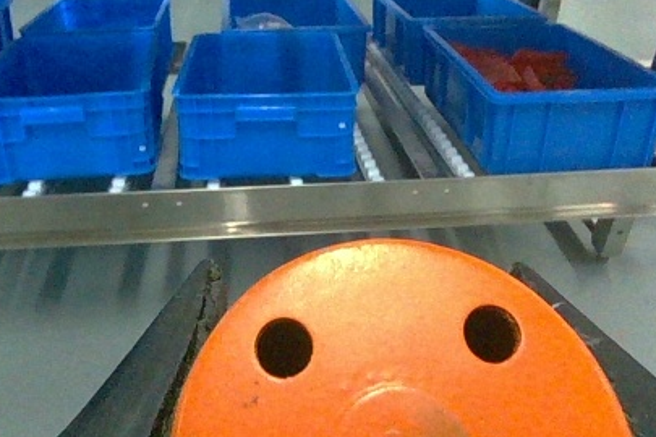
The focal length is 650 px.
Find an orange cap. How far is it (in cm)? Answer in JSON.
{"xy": [386, 377], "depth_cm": 6.5}
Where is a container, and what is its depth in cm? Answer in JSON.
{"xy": [289, 120], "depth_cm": 111.4}
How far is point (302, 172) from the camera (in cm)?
116.8
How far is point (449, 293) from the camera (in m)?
0.07
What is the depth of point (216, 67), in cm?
149.3
